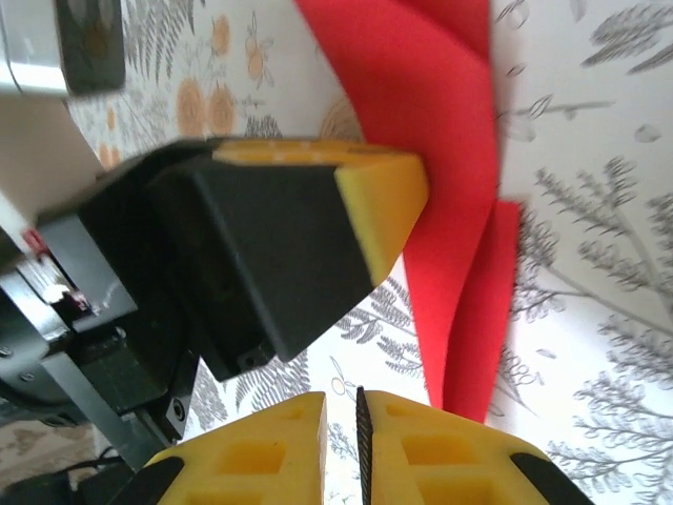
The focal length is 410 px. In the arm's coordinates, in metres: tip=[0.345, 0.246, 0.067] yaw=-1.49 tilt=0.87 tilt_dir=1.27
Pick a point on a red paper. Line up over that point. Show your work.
Red paper: at (410, 60)
Spot straight below the gripper: (466, 347)
Error right in the image ~ -0.017 m
Error up in the image ~ 0.087 m
Image right, in the arm's axes = (cos(yaw), sin(yaw)) = (cos(-1.49), sin(-1.49)) = (0.081, -0.997)
Image up, in the arm's axes = (-sin(yaw), cos(yaw)) = (0.997, 0.081)
Move = error right * image right + error up * image up = -0.017 * (0.081, -0.997) + 0.087 * (0.997, 0.081) = (0.085, 0.024) m
Target = tip + move = (0.345, 0.246) + (0.085, 0.024) = (0.430, 0.270) m
Distance to move = sqrt(0.085**2 + 0.024**2) = 0.088 m
Lined up already (within 0.02 m)? 0.088 >= 0.02, so no
